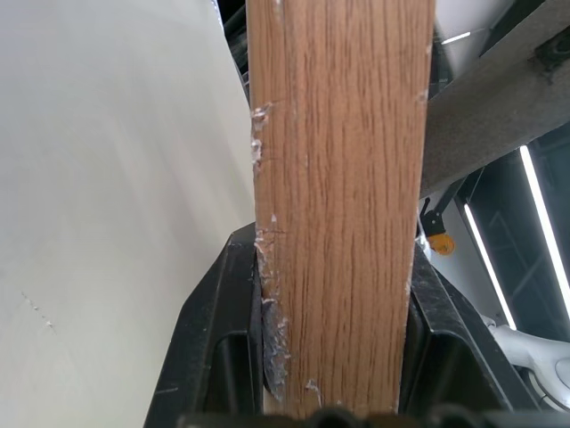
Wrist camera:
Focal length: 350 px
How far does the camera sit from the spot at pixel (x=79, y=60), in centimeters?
About 22 centimeters.
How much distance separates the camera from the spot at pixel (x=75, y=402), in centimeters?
About 15 centimeters.
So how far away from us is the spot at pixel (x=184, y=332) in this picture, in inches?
About 2 inches.
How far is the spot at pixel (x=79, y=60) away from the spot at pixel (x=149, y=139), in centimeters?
About 7 centimeters.
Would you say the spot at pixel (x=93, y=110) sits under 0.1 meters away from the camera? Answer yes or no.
No.
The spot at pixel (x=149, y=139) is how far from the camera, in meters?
About 0.27 meters.
